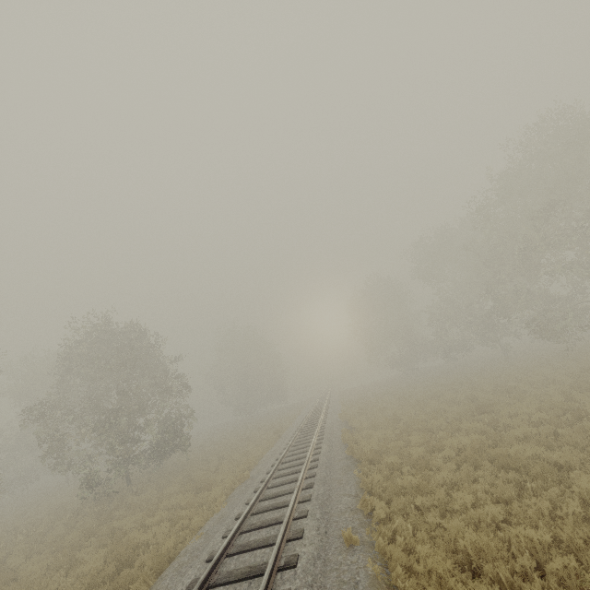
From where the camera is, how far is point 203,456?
25219 mm

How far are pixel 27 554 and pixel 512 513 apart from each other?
1883 cm

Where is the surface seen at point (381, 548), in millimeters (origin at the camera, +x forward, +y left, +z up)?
(6402, -1871, -5512)

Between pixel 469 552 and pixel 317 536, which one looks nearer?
pixel 469 552

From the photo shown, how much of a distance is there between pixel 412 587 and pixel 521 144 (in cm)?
2786

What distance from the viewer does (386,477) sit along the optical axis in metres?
10.2

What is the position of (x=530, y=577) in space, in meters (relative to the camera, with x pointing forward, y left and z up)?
(4.94, -3.94, -4.73)

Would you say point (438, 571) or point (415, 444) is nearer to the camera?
point (438, 571)

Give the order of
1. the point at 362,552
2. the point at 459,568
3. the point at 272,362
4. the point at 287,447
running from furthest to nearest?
the point at 272,362
the point at 287,447
the point at 362,552
the point at 459,568

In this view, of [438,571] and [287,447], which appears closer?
[438,571]

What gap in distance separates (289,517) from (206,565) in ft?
7.47

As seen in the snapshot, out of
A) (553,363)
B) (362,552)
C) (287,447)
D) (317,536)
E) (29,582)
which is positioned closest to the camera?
(362,552)

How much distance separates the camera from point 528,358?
28.1 metres

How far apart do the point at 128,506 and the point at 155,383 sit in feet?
31.9

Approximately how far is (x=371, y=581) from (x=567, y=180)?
27.6 meters

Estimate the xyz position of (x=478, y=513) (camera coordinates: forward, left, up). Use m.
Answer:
(6.73, -4.20, -4.97)

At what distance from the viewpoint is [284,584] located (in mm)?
5691

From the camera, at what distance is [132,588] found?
743cm

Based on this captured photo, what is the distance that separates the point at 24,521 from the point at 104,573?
17713 mm

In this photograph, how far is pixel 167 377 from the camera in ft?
78.5

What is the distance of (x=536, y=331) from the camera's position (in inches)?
915
